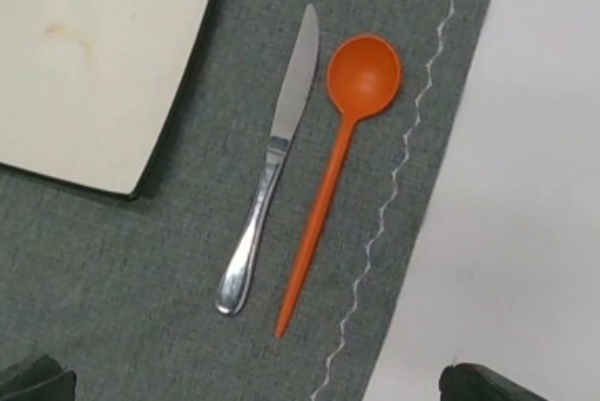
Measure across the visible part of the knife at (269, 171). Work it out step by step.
Physical size ≈ 18.3 cm
Opposite edges: (225, 314), (317, 17)
Apparent size = √((317 - 225)² + (314 - 17)²) = 311 px
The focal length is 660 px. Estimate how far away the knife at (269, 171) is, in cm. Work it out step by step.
Distance from the camera = focal length · physical size / apparent size = 660 · 18.3 / 311 = 38.8 cm
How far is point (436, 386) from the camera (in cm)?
36.4
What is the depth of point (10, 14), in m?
0.390
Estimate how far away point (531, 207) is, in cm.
36.8
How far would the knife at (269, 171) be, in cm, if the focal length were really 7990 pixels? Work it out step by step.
Distance from the camera = focal length · physical size / apparent size = 7990 · 18.3 / 311 = 470.2 cm
